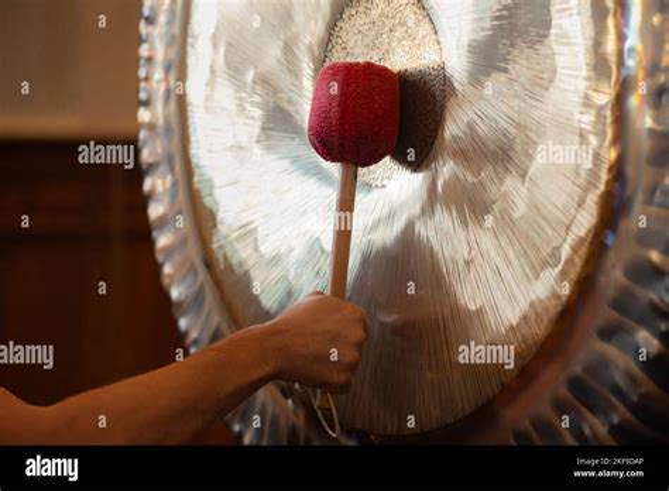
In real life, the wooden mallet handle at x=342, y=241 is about 0.8 ft long.
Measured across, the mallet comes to 0.3 ft.
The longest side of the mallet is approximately 1.2 ft.
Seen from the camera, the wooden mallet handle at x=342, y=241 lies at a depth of 5.3 ft.
